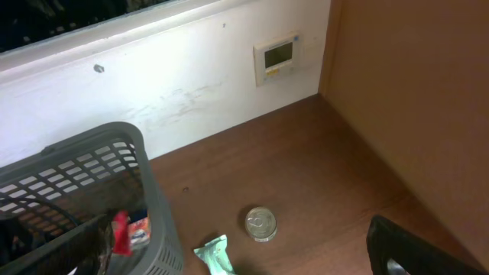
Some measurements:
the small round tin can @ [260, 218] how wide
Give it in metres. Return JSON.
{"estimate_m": 0.071}

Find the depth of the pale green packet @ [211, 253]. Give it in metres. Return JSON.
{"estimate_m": 0.537}

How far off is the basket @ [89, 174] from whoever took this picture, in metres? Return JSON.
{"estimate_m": 0.526}

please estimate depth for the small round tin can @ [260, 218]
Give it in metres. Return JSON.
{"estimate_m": 0.589}

